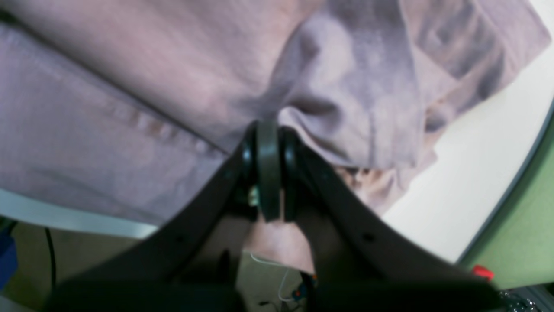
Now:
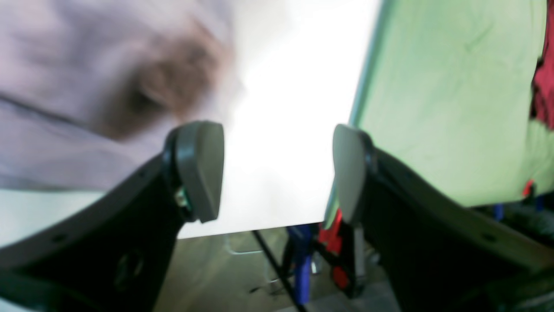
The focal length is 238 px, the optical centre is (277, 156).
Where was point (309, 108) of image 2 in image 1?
[498, 130]
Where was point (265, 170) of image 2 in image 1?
[413, 199]
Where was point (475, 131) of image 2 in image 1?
out of view
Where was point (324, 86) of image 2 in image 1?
[526, 105]
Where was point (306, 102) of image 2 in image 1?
[498, 121]
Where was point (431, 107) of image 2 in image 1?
out of view
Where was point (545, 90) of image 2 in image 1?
out of view
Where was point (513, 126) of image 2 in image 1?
out of view
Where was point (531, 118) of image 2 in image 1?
out of view
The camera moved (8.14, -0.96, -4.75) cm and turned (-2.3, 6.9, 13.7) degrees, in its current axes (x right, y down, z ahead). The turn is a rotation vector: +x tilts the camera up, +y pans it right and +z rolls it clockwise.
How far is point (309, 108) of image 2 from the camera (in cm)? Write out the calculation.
Same point in image 1: (498, 130)
Lens distortion: small
With the camera's turn undone = (498, 130) rotated by (2.3, -6.9, -13.7) degrees = (440, 79)
Parallax in x = 440 - 309 = 131 px
Pixels from centre = 440 - 277 = 163 px
Depth = (focal length × move right - pixels from centre × move ahead) / parallax = (238 × 8.14 - 163 × (-4.75)) / 131 = (1937.32 - (-774.25)) / 131 = 2711.57 / 131 = 20.7 cm
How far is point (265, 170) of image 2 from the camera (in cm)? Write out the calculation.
Same point in image 1: (413, 199)
Lens distortion: small
With the camera's turn undone = (413, 199) rotated by (2.3, -6.9, -13.7) degrees = (382, 159)
Parallax in x = 382 - 265 = 117 px
Pixels from centre = 382 - 277 = 105 px
Depth = (focal length × move right - pixels from centre × move ahead) / parallax = (238 × 8.14 - 105 × (-4.75)) / 117 = (1937.32 - (-498.75)) / 117 = 2436.07 / 117 = 20.8 cm
